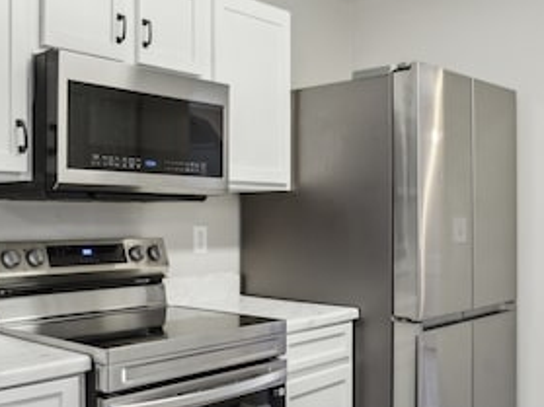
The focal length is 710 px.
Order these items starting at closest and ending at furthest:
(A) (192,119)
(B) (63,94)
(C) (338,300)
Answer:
(B) (63,94), (A) (192,119), (C) (338,300)

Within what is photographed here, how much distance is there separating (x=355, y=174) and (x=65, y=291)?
128 cm

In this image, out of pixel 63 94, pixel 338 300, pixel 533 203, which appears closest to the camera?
pixel 63 94

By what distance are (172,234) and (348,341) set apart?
85 centimetres

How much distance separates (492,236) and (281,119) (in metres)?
1.12

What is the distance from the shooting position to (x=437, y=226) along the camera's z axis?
117 inches

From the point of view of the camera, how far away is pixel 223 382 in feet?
7.18

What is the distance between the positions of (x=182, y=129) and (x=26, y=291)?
78 centimetres

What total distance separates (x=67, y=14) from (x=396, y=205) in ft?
4.79

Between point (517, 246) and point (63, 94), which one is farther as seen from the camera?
point (517, 246)

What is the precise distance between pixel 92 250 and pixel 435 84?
4.92ft

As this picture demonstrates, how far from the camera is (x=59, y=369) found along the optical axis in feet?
5.78

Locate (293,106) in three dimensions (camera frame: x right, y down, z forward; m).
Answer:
(0.08, -0.43, 3.25)

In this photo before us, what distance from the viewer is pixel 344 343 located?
2.91m

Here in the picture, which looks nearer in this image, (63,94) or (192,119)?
(63,94)

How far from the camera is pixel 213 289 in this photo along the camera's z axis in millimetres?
3187

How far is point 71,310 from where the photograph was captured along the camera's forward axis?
2.44 meters

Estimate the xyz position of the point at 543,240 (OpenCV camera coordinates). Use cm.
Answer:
(125, 18, 359)

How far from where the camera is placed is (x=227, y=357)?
221 centimetres

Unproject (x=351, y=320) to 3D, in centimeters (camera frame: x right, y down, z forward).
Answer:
(31, 47, 296)

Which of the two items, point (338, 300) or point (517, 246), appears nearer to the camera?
point (338, 300)

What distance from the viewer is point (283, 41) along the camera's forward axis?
306cm

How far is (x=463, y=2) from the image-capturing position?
3.85 meters
